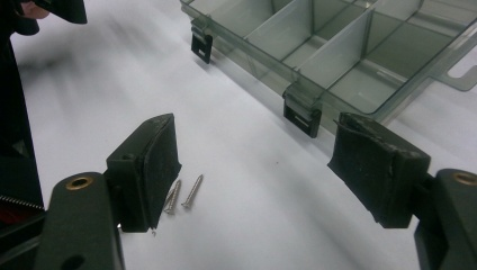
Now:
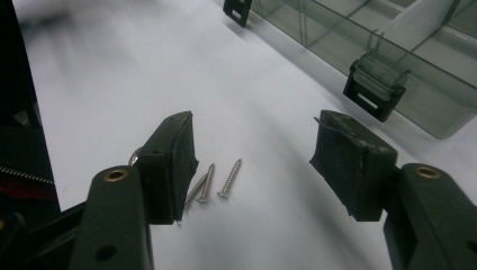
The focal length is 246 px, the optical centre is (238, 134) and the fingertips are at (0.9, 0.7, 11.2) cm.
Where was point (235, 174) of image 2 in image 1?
[197, 187]
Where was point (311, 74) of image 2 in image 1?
[261, 101]
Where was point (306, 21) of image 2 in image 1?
[252, 60]
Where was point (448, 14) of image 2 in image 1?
[362, 50]
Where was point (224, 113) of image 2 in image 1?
[190, 136]
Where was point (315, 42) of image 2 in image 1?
[265, 74]
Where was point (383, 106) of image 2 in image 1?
[310, 125]
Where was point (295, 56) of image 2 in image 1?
[249, 86]
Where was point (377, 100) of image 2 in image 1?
[306, 121]
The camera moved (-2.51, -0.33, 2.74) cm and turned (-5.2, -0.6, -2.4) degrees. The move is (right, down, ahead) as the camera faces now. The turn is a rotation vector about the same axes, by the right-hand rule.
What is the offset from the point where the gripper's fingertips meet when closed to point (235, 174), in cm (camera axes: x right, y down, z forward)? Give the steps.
Match in image 1: (197, 187)
Lens distortion: small
With the camera's turn undone = (197, 187) rotated by (5.2, 0.6, 2.4) degrees = (199, 162)
Parallax in x = 199 − 235 = -36 px
Pixels from centre = 199 − 238 = -39 px
Depth = (focal length × move right − pixels from centre × move ahead) ÷ parallax = (246 × (-2.51) − (-39) × 2.74) ÷ (-36) = (-617.46 − (-106.86)) ÷ (-36) = -510.6 ÷ (-36) = 14.2 cm
Right of the camera = (x − centre x) × depth ÷ focal length = (235 − 238) × 14.2 ÷ 246 = -0.2 cm
Down from the camera = (y − centre y) × depth ÷ focal length = (174 − 134) × 14.2 ÷ 246 = 2.3 cm
Offset = (right, down, depth) − fingertips = (-0.2, 2.3, 14.2) − (0.9, 0.7, 11.2) = (-1.1, 1.6, 3.0) cm
Would the fingertips close on that exact spot? no
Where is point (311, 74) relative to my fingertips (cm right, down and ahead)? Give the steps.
Match in image 1: (261, 101)
Lens distortion: small
With the camera's turn undone = (261, 101) rotated by (5.2, 0.6, 2.4) degrees = (266, 79)
Parallax in x = 266 − 311 = -45 px
Pixels from centre = 266 − 238 = 28 px
Depth = (focal length × move right − pixels from centre × move ahead) ÷ parallax = (246 × (-2.51) − 28 × 2.74) ÷ (-45) = (-617.46 − 76.72) ÷ (-45) = -694.18 ÷ (-45) = 15.4 cm
Right of the camera = (x − centre x) × depth ÷ focal length = (311 − 238) × 15.4 ÷ 246 = 4.6 cm
Down from the camera = (y − centre y) × depth ÷ focal length = (74 − 134) × 15.4 ÷ 246 = -3.8 cm
Offset = (right, down, depth) − fingertips = (4.6, -3.8, 15.4) − (0.9, 0.7, 11.2) = (3.7, -4.5, 4.2) cm
Would the fingertips close on that exact spot? no
